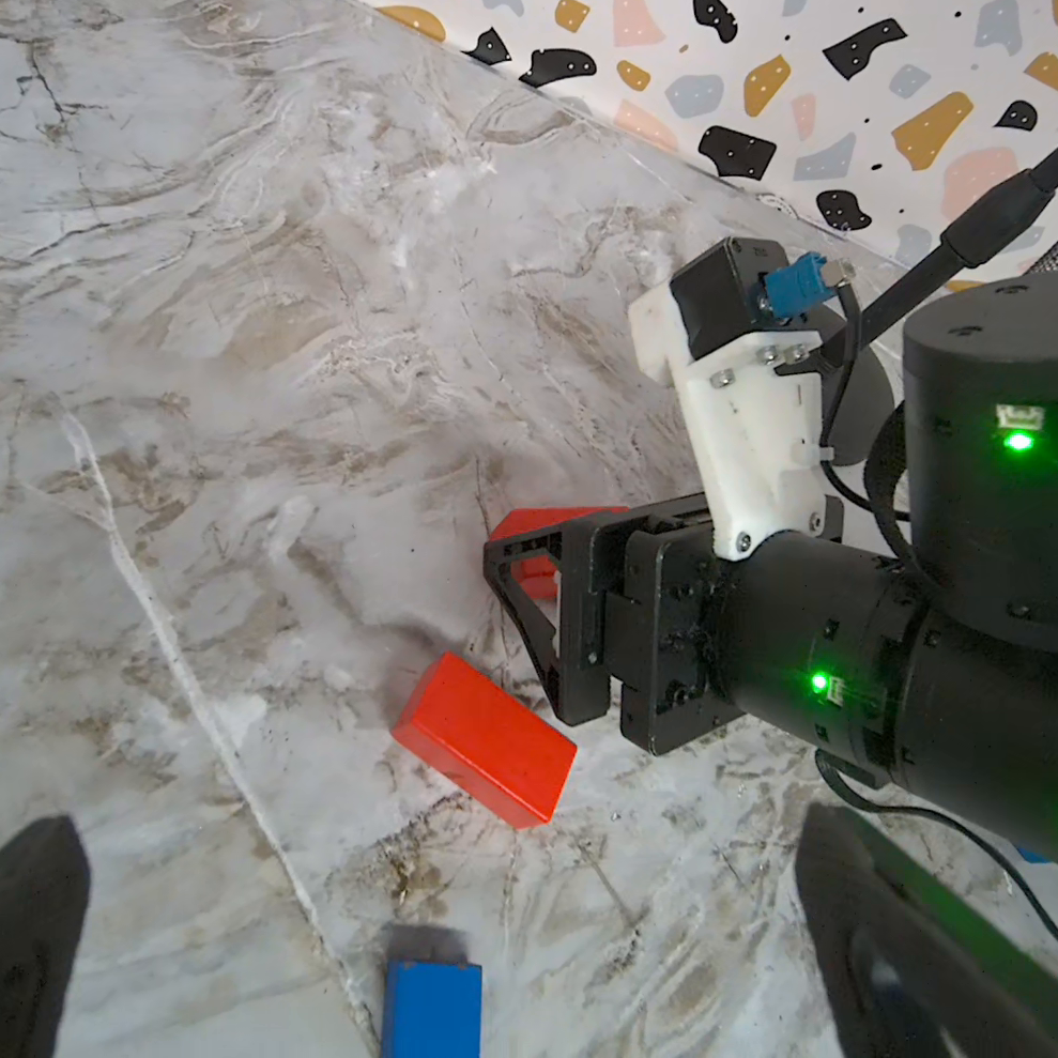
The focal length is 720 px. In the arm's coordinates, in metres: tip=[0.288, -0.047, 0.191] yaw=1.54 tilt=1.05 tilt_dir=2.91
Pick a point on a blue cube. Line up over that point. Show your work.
Blue cube: at (431, 1002)
Where the gripper would land: (262, 908)
Offset right in the image ≈ 0.055 m
Offset up in the image ≈ -0.025 m
Image right, in the arm's axes = (cos(yaw), sin(yaw)) = (cos(1.54), sin(1.54)) = (0.031, 1.000)
Image up, in the arm's axes = (-sin(yaw), cos(yaw)) = (-1.000, 0.031)
Move = offset right * image right + offset up * image up = 0.055 * (0.031, 1.000) + (-0.025) * (-1.000, 0.031) = (0.027, 0.054) m
Target = tip + move = (0.288, -0.047) + (0.027, 0.054) = (0.315, 0.007) m
Distance to move = sqrt(0.027^2 + 0.054^2) = 0.060 m
Already lined up (within 0.02 m)? 0.060 >= 0.02, so no
